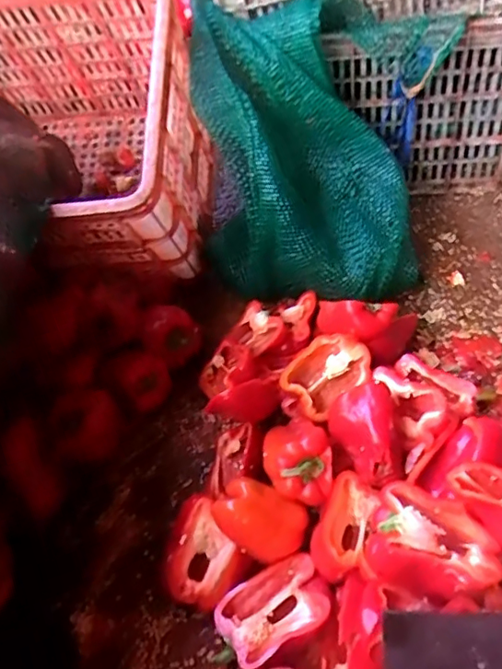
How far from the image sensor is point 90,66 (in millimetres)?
928

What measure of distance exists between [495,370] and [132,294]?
504 mm

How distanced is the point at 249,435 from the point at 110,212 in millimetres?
308

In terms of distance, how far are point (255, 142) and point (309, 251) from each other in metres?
0.163

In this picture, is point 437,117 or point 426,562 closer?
point 426,562

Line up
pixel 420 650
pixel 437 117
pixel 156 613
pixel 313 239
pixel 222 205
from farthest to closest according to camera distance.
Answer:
pixel 222 205 → pixel 437 117 → pixel 313 239 → pixel 156 613 → pixel 420 650

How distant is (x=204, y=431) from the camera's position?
0.719 meters

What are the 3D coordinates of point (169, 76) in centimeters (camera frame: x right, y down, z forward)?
(-10.4, -33.1, 72.0)

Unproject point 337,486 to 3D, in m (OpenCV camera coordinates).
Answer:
(0.086, 0.151, 0.559)

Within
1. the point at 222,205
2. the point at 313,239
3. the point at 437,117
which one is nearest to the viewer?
the point at 313,239

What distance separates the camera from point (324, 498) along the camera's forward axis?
1.860ft

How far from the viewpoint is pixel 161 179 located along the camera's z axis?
0.687 metres

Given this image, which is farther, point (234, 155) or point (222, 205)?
point (222, 205)

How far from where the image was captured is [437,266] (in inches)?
34.17

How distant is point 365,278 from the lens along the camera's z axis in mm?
770

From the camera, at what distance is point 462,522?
507 mm

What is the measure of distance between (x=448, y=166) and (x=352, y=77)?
230mm

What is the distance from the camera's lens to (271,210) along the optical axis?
0.751 metres

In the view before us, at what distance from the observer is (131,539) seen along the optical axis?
25.05 inches

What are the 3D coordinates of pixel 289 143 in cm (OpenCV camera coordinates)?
(5.9, -29.0, 84.8)

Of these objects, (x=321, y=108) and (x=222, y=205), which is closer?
(x=321, y=108)

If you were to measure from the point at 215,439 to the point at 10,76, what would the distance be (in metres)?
0.632

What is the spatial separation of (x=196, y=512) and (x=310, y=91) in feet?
1.868
